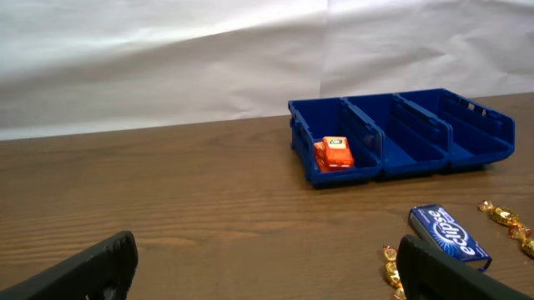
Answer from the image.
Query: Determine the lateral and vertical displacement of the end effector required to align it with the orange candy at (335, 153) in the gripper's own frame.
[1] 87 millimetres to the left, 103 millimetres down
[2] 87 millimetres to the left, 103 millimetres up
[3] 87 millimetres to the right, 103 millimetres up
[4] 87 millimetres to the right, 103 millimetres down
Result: 4
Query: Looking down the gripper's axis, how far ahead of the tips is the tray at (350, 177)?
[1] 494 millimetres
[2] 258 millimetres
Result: 2
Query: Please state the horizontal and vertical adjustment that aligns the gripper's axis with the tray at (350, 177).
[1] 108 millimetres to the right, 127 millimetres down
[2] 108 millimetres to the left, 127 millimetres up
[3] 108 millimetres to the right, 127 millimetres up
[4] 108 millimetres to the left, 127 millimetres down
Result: 1
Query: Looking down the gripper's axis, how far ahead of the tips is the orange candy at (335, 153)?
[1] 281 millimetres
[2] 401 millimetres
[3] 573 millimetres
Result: 1
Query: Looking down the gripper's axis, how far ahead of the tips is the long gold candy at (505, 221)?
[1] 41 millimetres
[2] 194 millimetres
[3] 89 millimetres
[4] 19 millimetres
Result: 2
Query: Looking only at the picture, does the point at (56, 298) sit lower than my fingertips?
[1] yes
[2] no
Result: 1
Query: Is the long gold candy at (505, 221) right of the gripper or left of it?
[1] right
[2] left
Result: 1
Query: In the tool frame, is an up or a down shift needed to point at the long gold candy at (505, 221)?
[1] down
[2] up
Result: 1
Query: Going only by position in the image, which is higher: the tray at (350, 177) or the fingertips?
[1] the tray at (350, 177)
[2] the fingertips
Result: 1
